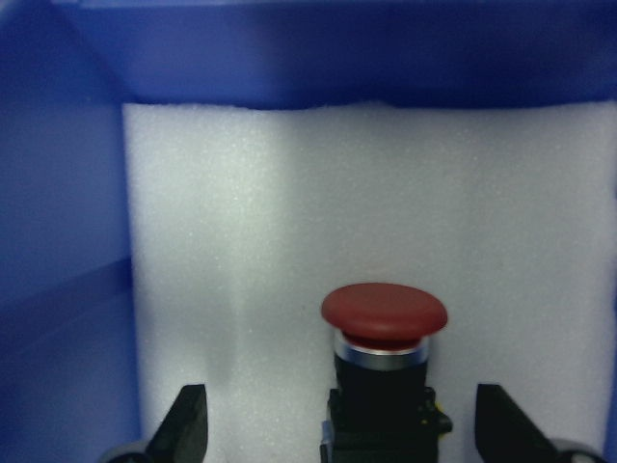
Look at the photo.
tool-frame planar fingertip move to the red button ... Right by 1 cm / up by 4 cm.
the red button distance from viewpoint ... 13 cm.
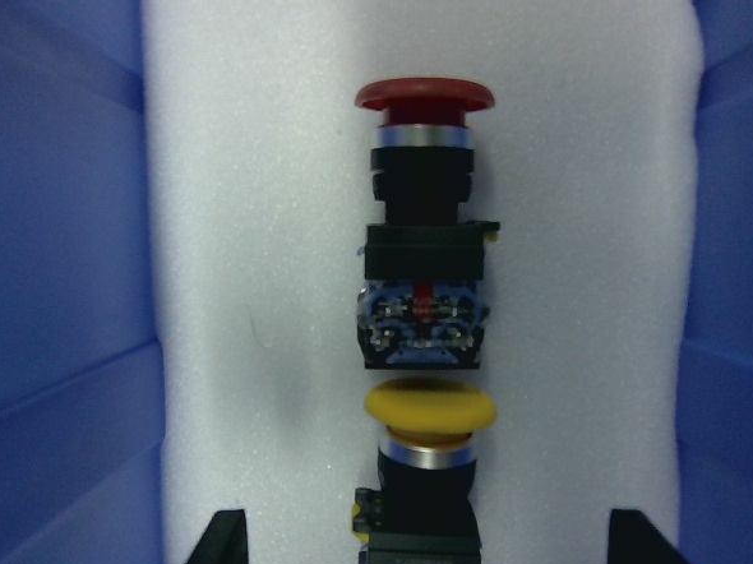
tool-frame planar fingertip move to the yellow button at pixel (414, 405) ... Left by 0 cm / up by 3 cm.
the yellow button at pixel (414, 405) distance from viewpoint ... 17 cm.
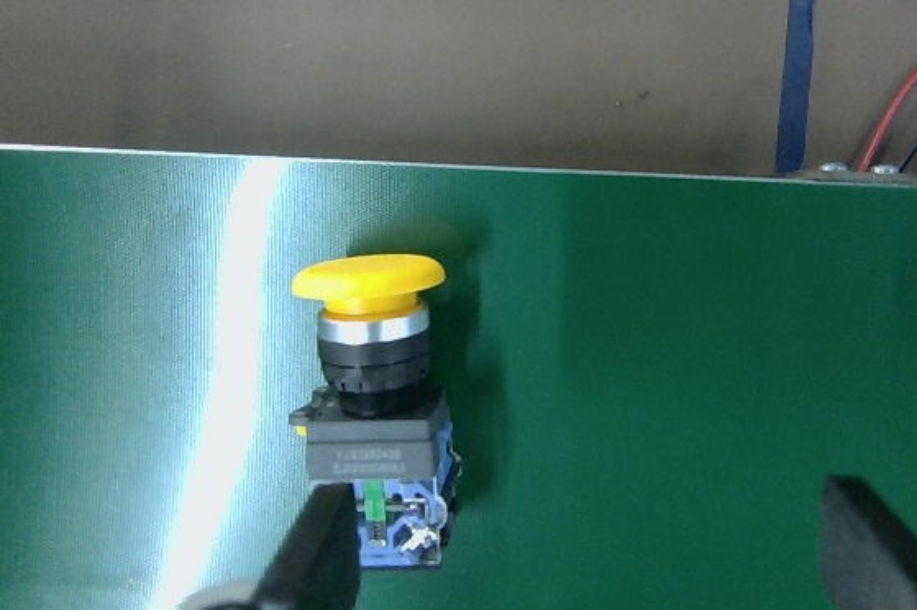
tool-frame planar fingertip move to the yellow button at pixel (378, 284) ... Left by 5 cm / up by 4 cm.
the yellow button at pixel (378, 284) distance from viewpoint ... 20 cm.
